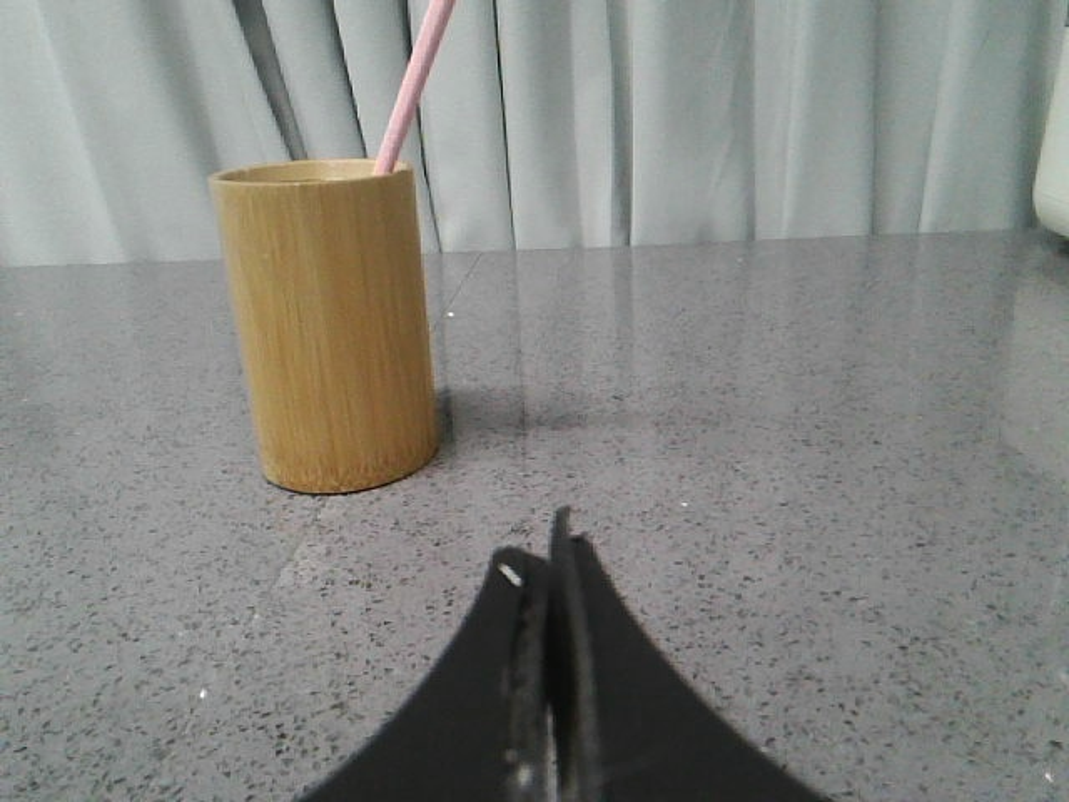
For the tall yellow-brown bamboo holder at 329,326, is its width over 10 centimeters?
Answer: No.
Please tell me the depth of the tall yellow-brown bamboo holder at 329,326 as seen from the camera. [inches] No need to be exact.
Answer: 13 inches.
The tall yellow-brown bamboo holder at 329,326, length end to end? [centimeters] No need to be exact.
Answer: 15 centimeters.
